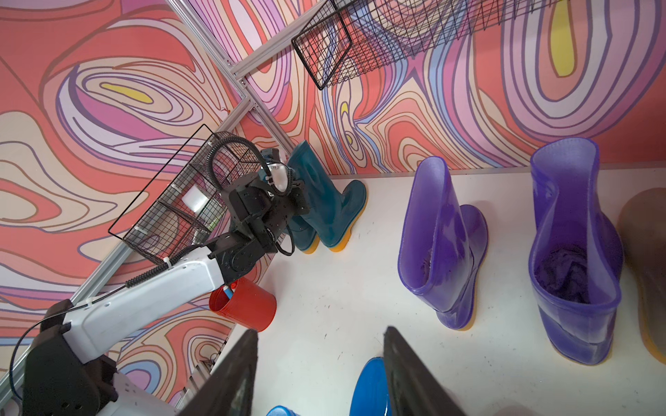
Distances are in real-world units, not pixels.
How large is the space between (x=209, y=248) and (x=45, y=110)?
461mm

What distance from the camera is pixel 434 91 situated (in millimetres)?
526

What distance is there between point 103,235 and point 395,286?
697 mm

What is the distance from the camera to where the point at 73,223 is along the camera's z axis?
519mm

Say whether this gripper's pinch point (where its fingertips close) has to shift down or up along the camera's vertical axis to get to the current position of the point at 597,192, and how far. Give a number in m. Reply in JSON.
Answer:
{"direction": "up", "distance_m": 0.063}

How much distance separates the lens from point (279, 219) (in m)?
0.45

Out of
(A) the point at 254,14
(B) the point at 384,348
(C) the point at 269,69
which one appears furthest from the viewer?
(C) the point at 269,69

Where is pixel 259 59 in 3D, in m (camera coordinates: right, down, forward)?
(-0.170, -0.380, 0.641)

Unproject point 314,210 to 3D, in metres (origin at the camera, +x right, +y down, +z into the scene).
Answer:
(-0.019, 0.008, 0.623)

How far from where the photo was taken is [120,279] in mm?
583

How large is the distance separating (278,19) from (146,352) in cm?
87.7

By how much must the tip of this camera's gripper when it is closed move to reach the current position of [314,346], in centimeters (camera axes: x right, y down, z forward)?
(-1.6, 25.7, 45.8)

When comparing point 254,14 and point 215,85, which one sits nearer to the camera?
point 254,14

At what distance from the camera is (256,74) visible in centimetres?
73.4

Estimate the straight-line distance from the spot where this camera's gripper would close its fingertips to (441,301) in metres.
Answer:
0.24

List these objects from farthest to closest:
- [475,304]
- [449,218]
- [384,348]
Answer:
1. [475,304]
2. [449,218]
3. [384,348]

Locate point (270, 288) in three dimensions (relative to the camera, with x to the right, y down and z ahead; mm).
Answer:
(-165, 243, 750)

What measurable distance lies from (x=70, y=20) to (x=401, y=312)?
0.91 meters

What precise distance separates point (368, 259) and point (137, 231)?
0.58 meters

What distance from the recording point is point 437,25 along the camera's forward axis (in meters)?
0.43

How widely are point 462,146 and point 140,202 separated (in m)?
0.84

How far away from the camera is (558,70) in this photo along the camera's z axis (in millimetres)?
401

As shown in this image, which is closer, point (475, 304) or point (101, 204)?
point (475, 304)

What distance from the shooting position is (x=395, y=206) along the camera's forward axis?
664 mm

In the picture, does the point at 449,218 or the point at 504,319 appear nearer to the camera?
the point at 449,218

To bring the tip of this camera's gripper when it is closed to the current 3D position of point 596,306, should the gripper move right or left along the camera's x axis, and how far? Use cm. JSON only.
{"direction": "right", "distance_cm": 18.9}

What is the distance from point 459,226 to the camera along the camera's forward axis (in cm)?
30.9
